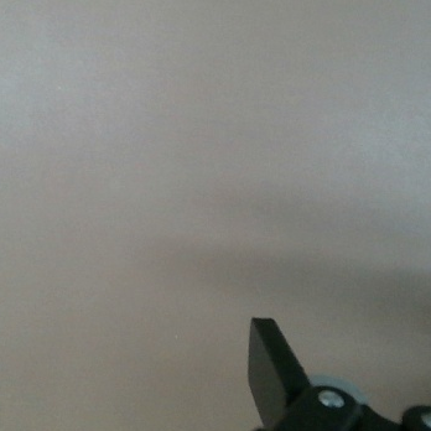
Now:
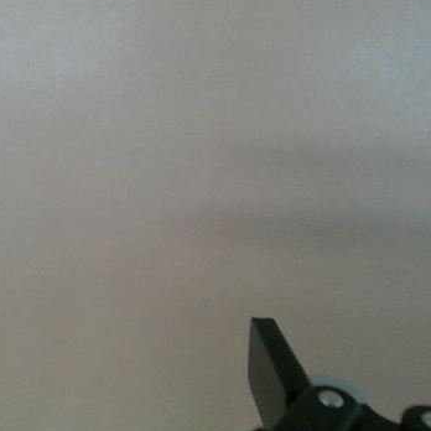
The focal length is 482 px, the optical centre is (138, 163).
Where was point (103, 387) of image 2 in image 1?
out of view
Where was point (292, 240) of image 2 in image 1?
[296, 322]
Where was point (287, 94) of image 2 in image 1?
[299, 175]
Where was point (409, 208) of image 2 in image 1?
[414, 298]
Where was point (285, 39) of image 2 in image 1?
[300, 120]
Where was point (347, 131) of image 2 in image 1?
[356, 216]
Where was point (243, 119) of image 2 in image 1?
[253, 196]
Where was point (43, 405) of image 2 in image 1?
out of view
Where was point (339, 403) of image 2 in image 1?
on the gripper
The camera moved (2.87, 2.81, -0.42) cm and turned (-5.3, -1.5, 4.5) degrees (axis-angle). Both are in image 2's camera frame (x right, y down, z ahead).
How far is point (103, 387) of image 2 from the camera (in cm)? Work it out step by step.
Same point in image 1: out of view, so can't triangulate
Depth by eye: about 65.6 cm
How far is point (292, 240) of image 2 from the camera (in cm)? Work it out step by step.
Same point in image 1: (296, 322)
Lens distortion: small
Corrected for the turn = (296, 322) rotated by (5.3, 1.5, -4.5) degrees = (316, 262)
Parallax in x = 316 - 292 = 24 px
Pixels from centre = 316 - 138 = 178 px
Depth = (focal length * move right - pixels from centre * move ahead) / parallax = (482 * 2.87 - 178 * (-0.42)) / 24 = (1383.34 - (-74.76)) / 24 = 1458.1 / 24 = 60.8 cm
